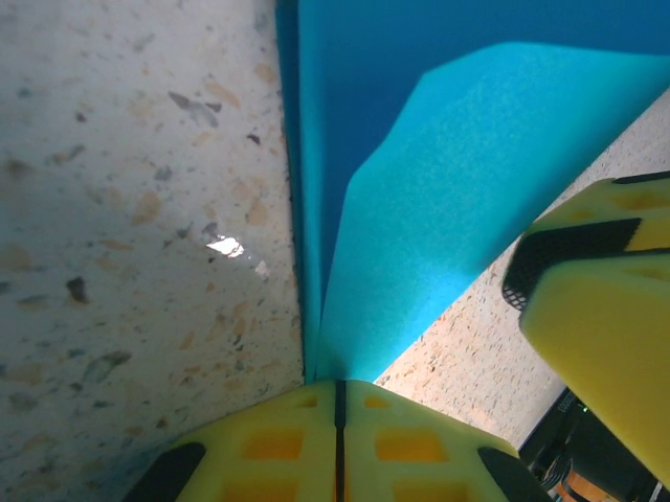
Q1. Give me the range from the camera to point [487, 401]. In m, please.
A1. Maybe 0.190 metres.

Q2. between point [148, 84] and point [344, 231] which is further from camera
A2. Point [344, 231] is more distant.

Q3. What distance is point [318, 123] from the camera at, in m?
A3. Its depth is about 0.061 metres.

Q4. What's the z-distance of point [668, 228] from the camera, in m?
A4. The camera is 0.074 metres from point [668, 228].

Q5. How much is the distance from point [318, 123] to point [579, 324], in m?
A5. Estimated: 0.051 metres.

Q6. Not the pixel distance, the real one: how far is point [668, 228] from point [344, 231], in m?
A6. About 0.059 metres.

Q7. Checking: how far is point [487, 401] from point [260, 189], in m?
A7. I'd say 0.173 metres.

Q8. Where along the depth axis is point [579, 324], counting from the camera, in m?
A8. 0.064 metres.

